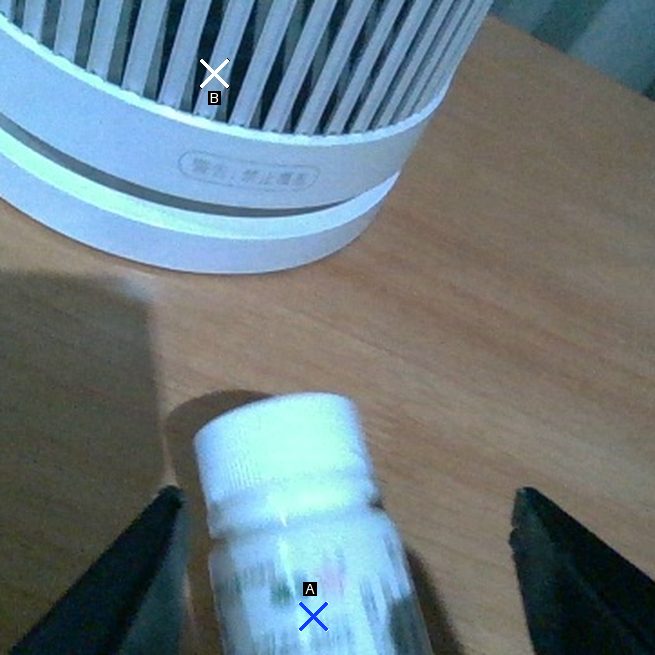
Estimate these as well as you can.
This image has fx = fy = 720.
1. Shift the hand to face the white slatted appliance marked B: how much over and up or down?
2.3 cm left and 4.5 cm up
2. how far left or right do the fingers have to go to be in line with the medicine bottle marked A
0.4 cm left
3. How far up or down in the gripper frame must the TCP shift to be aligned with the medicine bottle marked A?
1.9 cm down
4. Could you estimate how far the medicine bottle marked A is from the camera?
10.9 cm
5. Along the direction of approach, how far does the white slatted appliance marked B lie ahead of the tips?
8.6 cm
